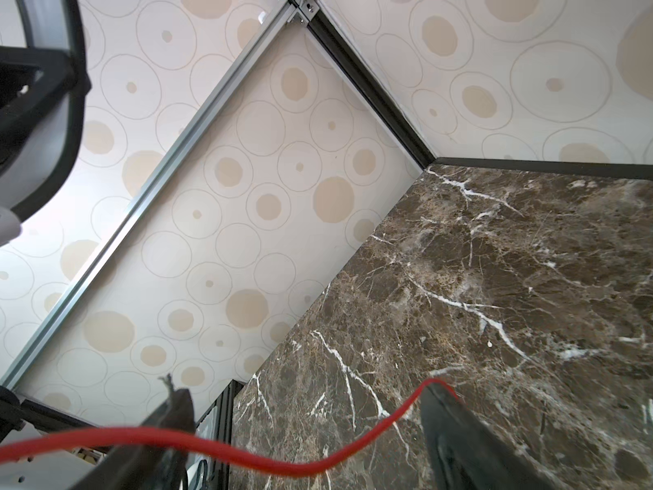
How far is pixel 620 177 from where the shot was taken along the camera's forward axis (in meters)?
0.321

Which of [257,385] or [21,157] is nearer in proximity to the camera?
[21,157]

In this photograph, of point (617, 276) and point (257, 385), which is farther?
point (257, 385)

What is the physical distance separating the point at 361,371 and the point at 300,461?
0.153 m

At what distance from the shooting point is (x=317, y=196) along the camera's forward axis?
25.67 inches

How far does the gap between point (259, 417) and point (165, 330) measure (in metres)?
0.306

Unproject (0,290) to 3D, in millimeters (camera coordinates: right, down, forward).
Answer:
(-679, 88, 528)

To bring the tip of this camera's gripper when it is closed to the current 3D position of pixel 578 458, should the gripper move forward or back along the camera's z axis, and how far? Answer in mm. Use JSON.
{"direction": "forward", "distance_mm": 126}

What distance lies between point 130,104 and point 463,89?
597mm

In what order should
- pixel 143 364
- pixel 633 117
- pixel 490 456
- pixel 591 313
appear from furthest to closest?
pixel 143 364 > pixel 633 117 > pixel 591 313 > pixel 490 456

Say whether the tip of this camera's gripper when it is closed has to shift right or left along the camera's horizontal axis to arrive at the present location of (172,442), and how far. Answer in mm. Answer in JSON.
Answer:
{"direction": "left", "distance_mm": 37}

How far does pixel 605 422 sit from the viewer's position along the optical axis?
0.222 meters

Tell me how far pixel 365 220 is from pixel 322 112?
262 mm

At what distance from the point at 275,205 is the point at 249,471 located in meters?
0.483

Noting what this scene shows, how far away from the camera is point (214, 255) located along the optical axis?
0.626 metres

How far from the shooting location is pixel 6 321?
546 mm

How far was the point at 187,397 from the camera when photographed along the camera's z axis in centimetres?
8.7

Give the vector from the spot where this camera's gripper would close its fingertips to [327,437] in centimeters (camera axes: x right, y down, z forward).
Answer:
(0.7, 20.9, 30.2)

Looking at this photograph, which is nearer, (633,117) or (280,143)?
(633,117)

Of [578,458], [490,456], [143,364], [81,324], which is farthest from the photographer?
[143,364]

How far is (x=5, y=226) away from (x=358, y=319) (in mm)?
450

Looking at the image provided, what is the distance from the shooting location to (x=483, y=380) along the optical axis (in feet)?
0.977

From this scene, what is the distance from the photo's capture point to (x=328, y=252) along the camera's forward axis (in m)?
0.699

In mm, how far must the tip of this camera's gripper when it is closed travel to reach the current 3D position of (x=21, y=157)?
221

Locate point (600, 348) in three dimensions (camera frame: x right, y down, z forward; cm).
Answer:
(23.1, 8.2, 24.8)

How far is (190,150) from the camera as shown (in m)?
0.548

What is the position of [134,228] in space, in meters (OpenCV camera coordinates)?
(-0.413, -0.033, 0.563)
